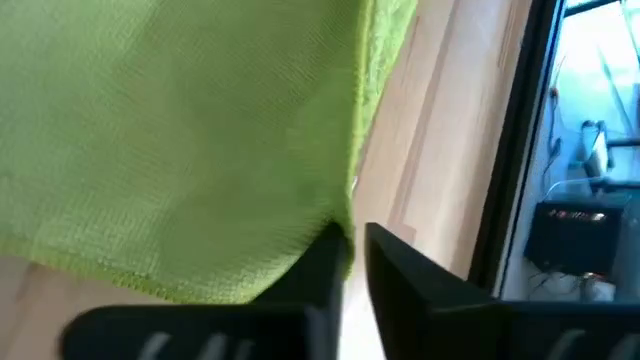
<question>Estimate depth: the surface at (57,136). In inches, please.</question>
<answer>About 3.5 inches.</answer>
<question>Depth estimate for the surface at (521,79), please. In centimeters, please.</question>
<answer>About 26.9 centimeters.</answer>
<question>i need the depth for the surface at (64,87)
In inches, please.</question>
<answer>About 3.6 inches.</answer>
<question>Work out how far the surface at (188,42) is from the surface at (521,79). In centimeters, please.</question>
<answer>About 26.7 centimeters.</answer>
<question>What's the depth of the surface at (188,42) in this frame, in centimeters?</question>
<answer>About 11.0 centimeters.</answer>
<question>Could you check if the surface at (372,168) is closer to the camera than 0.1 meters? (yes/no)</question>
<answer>No.</answer>
